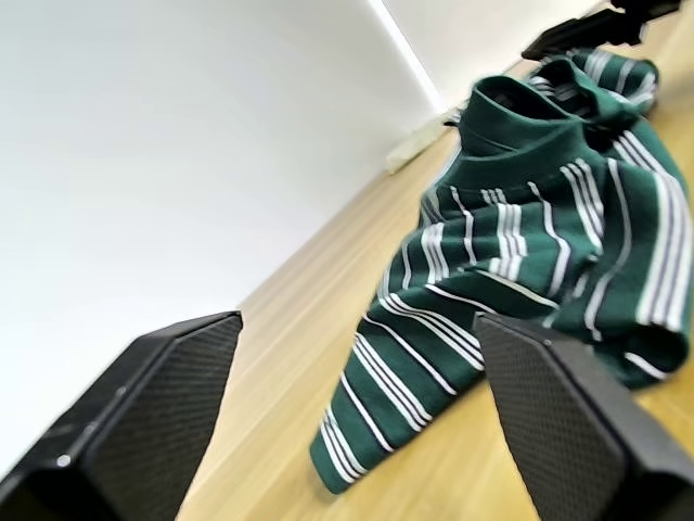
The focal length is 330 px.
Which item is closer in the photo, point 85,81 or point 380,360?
point 380,360

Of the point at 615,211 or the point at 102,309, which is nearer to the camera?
the point at 615,211

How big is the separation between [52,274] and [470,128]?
61.5 centimetres

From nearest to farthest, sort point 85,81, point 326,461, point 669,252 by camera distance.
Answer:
point 669,252
point 326,461
point 85,81

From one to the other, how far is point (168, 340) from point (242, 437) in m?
0.28

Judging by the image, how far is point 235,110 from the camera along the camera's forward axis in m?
0.66

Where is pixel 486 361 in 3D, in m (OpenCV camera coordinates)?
(0.038, 0.022, 0.092)

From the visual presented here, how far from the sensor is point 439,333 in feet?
0.63

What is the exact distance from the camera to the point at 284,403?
0.996 ft

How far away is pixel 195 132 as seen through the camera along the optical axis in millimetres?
620

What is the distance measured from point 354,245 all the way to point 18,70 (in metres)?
0.57

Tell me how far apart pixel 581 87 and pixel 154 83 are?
0.65m

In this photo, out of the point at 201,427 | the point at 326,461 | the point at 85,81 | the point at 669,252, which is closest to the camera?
the point at 201,427

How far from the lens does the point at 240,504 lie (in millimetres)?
236

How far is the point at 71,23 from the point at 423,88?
0.76 metres

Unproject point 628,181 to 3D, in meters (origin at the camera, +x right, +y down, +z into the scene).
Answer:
(0.143, -0.052, 0.169)

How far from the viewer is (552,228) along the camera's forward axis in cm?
18.5

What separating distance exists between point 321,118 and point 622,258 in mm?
732

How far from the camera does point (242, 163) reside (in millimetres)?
670

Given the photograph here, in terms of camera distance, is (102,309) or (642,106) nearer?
(642,106)

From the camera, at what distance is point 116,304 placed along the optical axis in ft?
1.80

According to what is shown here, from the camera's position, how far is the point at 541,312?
0.17 m

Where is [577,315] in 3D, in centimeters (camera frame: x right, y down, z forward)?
(10.7, 1.6, 15.6)
